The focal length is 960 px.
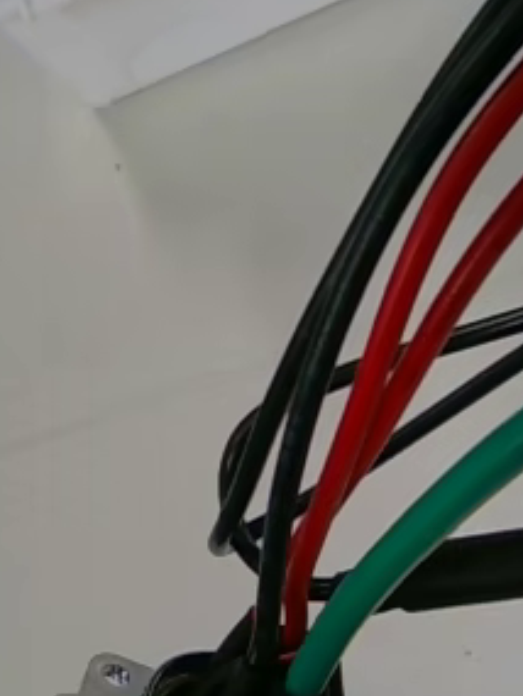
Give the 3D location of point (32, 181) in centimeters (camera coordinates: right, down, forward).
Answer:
(-10.2, -7.4, 42.6)

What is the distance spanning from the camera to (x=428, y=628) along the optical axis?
0.32 metres

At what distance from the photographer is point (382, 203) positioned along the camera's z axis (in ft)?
0.28

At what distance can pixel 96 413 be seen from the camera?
0.39 meters

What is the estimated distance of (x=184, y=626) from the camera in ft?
1.15

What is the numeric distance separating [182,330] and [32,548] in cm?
10.5

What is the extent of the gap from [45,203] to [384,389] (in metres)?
0.35

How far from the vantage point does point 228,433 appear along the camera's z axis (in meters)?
0.36

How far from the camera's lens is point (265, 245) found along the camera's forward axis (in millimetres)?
379

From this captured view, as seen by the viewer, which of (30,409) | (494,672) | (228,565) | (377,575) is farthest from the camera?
(30,409)

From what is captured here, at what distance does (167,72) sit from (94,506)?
7.28 inches

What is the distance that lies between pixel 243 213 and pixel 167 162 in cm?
4.4

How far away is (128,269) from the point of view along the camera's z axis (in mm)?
397

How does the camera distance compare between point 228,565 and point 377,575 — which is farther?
point 228,565

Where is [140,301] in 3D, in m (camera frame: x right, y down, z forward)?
(-0.050, -0.019, 0.391)

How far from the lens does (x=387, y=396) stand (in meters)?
0.09

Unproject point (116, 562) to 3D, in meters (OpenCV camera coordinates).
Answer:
(-0.056, 0.083, 0.365)

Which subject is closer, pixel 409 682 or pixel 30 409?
pixel 409 682

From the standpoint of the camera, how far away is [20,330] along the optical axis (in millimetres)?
407

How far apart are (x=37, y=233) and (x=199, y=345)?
9.7 centimetres

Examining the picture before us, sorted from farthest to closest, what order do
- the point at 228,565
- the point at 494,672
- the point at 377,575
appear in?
the point at 228,565 > the point at 494,672 > the point at 377,575

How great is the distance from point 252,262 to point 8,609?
0.17 m

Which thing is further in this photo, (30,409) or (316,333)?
(30,409)
